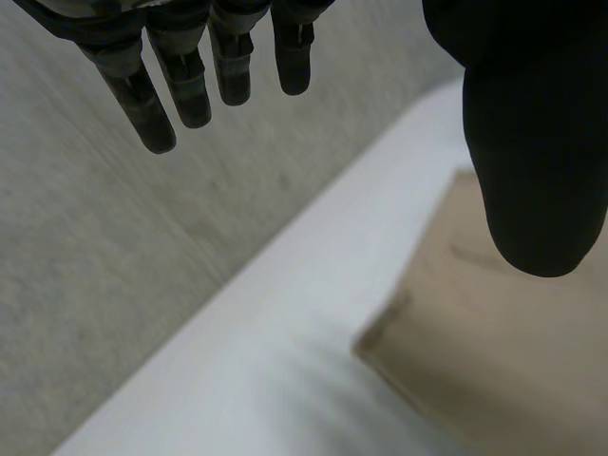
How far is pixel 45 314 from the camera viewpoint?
0.528 m

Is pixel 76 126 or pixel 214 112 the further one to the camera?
pixel 214 112

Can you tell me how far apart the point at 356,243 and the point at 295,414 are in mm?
194

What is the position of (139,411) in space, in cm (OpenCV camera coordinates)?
(-18.9, 20.6, 42.1)

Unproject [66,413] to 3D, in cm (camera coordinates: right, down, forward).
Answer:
(-35.3, 27.0, 54.5)

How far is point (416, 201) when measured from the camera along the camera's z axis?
0.408m

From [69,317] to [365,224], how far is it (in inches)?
17.75

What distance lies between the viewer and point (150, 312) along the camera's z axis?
0.602 m

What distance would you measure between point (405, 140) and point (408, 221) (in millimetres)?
224

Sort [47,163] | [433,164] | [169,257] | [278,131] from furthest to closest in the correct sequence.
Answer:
1. [278,131]
2. [169,257]
3. [47,163]
4. [433,164]

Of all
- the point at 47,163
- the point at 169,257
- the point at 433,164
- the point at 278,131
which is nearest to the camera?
the point at 433,164

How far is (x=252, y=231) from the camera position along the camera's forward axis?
0.686 m

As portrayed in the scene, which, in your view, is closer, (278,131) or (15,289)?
(15,289)

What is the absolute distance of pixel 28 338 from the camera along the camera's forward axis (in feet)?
1.706

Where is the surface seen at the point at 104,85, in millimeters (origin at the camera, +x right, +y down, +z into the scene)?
(-300, -218, 556)

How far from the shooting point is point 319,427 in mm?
252

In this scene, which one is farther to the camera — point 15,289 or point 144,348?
point 144,348

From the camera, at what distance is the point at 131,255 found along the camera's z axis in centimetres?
58.4

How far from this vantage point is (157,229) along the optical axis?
603 mm

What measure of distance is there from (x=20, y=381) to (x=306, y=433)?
1.583ft

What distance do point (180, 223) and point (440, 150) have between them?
0.417 meters

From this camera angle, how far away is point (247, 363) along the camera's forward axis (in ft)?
1.188

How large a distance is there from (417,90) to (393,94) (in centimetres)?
11.0
